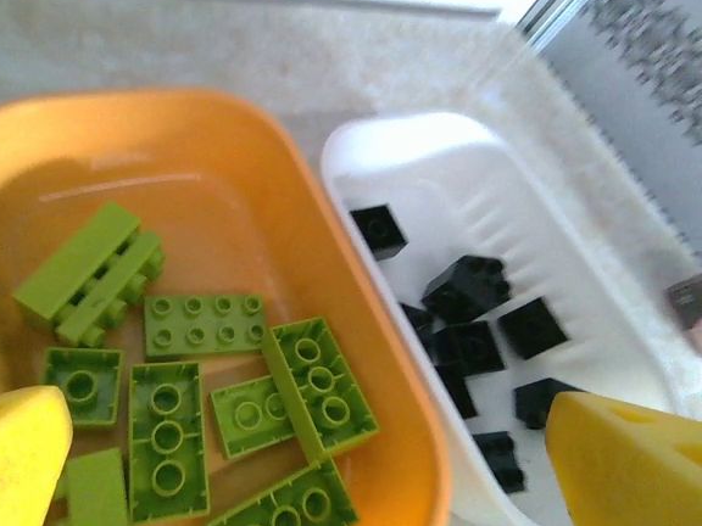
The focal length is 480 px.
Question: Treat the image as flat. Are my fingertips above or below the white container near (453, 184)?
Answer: In the image, the fingertips are below the white container near (453, 184).

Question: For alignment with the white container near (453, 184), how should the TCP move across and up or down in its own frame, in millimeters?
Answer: The sideways and vertical offset from the gripper's axis to the white container near (453, 184) is 112 millimeters to the right and 50 millimeters down.

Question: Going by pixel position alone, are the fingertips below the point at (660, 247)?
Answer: Yes.

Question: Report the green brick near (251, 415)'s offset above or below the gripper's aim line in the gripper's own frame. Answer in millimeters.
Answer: The gripper's vertical error to the green brick near (251, 415), expressed in its own frame, is 106 millimeters down.

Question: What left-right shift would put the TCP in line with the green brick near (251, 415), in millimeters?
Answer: Just about 27 millimeters to the left.

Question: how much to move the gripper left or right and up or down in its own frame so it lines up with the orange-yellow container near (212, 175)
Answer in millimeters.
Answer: Go 59 millimeters to the left and 23 millimeters down.

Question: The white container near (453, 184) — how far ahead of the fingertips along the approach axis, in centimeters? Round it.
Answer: About 28 centimeters, forward only.

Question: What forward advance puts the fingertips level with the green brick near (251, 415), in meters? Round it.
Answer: The green brick near (251, 415): 0.10 meters.

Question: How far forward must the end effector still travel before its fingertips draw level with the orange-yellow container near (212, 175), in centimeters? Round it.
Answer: It's 22 centimeters.

